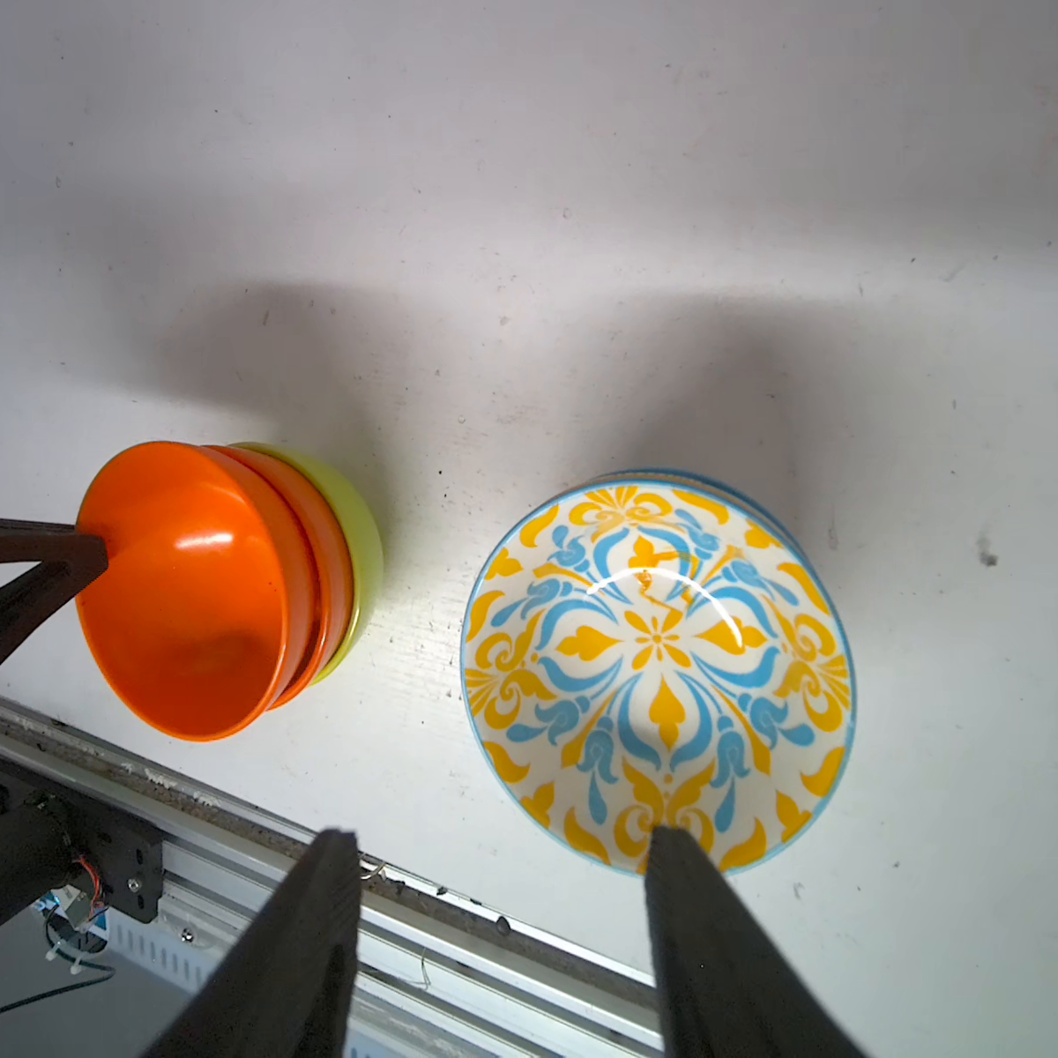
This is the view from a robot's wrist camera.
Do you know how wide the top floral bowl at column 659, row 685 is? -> 12.0cm
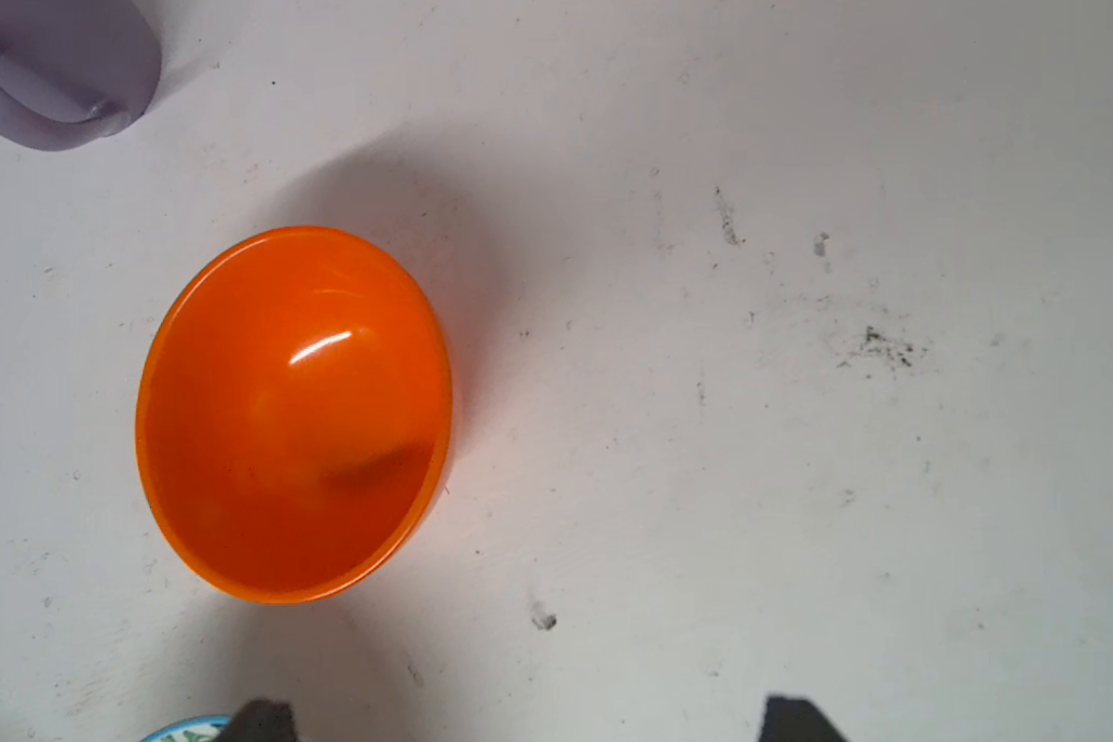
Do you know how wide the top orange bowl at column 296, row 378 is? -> 10.5cm
